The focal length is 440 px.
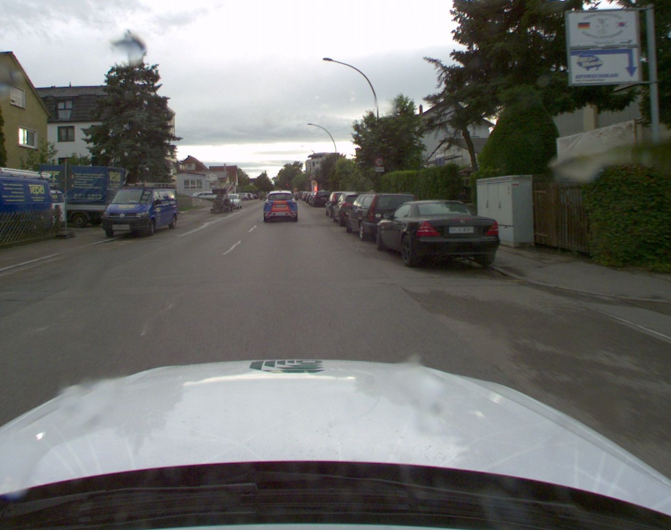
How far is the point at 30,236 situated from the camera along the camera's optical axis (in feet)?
47.1

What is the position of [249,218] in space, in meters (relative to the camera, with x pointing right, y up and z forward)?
(-4.75, 2.51, 23.75)

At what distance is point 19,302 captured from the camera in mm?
6335

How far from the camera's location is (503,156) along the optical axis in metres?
13.0

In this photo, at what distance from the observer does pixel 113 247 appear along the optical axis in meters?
12.8

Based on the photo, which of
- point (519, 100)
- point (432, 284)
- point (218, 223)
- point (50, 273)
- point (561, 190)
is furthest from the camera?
point (218, 223)

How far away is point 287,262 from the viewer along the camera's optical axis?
29.4 ft

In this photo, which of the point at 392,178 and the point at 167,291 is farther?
the point at 392,178

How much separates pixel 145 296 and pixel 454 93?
14357mm

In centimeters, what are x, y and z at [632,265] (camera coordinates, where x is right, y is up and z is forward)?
(497, 6, 835)

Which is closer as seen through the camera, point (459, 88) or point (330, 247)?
point (330, 247)

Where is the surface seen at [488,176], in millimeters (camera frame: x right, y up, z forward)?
(4054, 2401, 12324)

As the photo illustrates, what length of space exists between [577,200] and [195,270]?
25.6 feet

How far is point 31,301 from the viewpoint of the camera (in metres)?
6.41

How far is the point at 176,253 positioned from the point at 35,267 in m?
3.17

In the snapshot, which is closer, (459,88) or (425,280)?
(425,280)

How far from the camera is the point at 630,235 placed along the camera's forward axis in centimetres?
836

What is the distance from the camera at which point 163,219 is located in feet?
60.9

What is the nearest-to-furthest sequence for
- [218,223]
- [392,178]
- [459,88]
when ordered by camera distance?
[459,88] < [218,223] < [392,178]

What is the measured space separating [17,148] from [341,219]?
2349cm

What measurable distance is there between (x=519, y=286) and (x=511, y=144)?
23.0 ft

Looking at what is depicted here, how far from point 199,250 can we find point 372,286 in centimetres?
604

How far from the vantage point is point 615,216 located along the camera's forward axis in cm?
851
